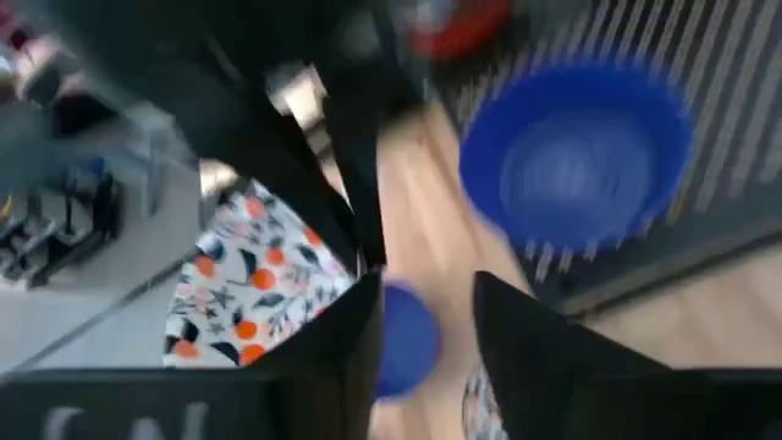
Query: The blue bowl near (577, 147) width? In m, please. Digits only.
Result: 0.117
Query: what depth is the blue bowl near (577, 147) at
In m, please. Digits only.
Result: 0.258
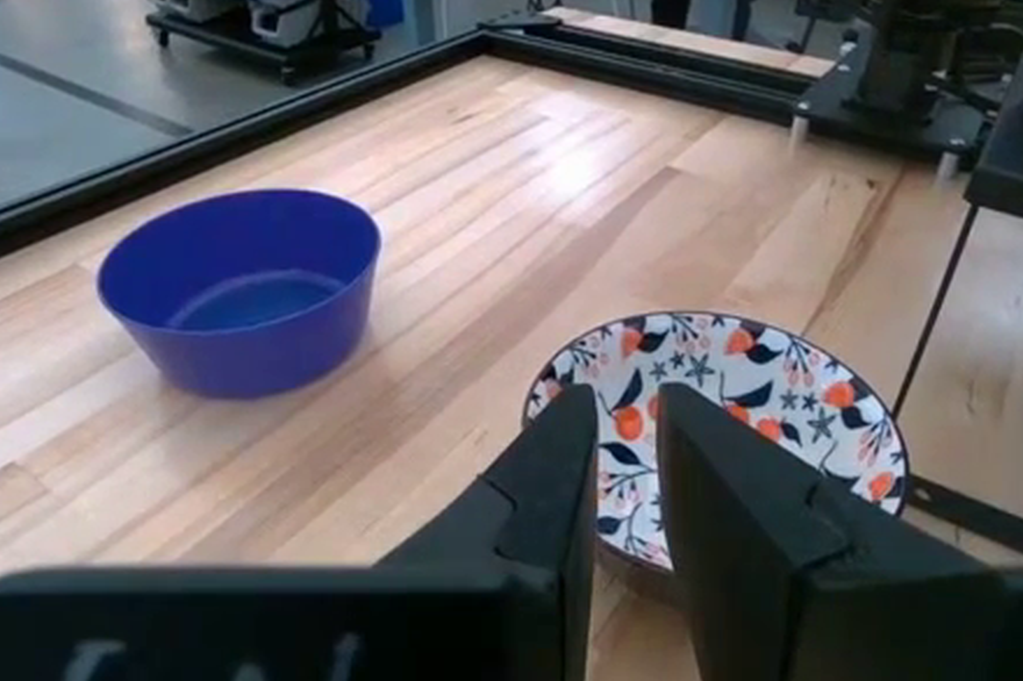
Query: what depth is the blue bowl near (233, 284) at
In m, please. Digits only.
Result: 0.384
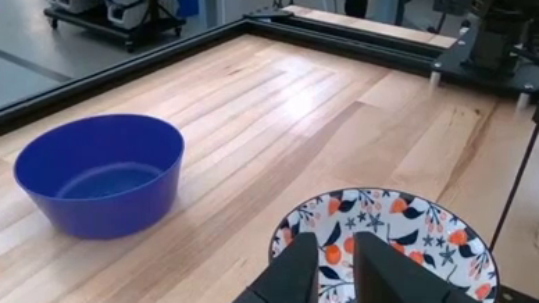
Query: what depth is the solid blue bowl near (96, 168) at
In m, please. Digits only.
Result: 0.383
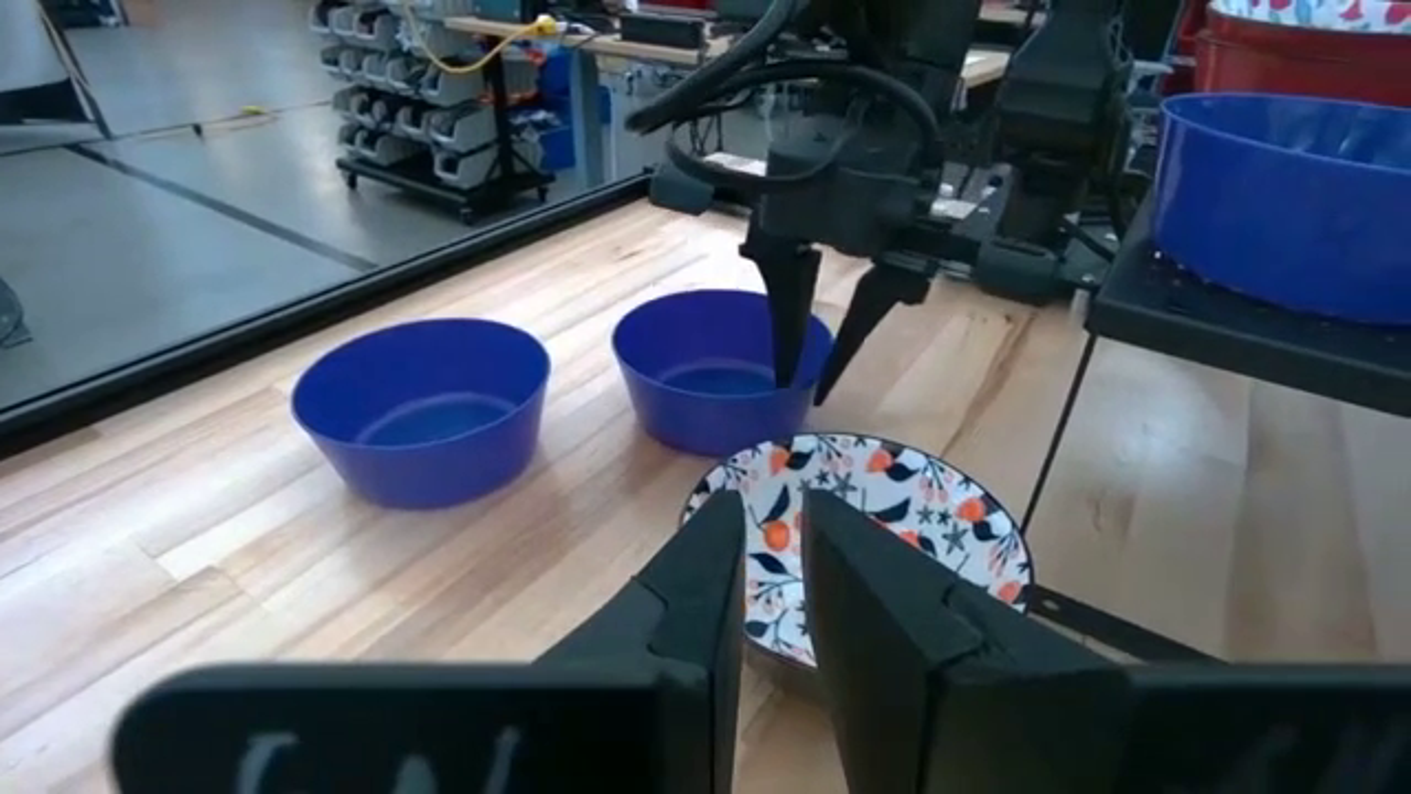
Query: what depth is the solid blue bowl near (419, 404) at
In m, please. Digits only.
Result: 0.397
